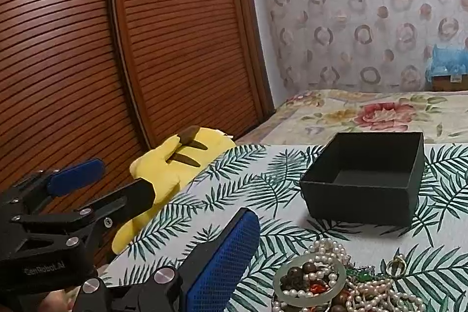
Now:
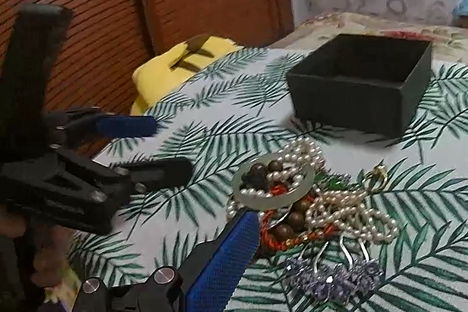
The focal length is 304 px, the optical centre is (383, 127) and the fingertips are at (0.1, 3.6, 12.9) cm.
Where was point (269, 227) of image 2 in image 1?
out of view
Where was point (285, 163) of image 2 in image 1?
[316, 263]
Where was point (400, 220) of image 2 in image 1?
[424, 297]
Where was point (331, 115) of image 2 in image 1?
[346, 215]
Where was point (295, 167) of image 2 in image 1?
[326, 266]
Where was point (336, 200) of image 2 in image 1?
[369, 290]
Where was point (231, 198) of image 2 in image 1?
[274, 299]
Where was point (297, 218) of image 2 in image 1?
[339, 310]
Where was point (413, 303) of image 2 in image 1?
out of view
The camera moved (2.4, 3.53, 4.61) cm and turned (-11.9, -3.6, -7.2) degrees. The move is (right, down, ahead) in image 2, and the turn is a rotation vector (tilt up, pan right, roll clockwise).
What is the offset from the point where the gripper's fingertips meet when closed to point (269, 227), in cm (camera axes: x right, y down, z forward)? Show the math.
In image 1: out of view, so can't triangulate
Depth ~ 20.2 cm
Right of the camera ~ -8.3 cm
Down from the camera ~ 7.3 cm
Offset = (right, down, depth) - fingertips = (-8.3, 7.3, 20.2) - (0.1, 3.6, 12.9) = (-8.4, 3.7, 7.3) cm
If I closed now, would that point be between the fingertips? no
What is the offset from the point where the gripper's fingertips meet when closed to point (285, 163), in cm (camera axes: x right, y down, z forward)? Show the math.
In image 1: (316, 263)
Lens distortion: too large to triangulate
Depth ~ 24.5 cm
Right of the camera ~ -8.2 cm
Down from the camera ~ 3.0 cm
Offset = (right, down, depth) - fingertips = (-8.2, 3.0, 24.5) - (0.1, 3.6, 12.9) = (-8.3, -0.6, 11.6) cm
If I closed now, would that point be between the fingertips? no
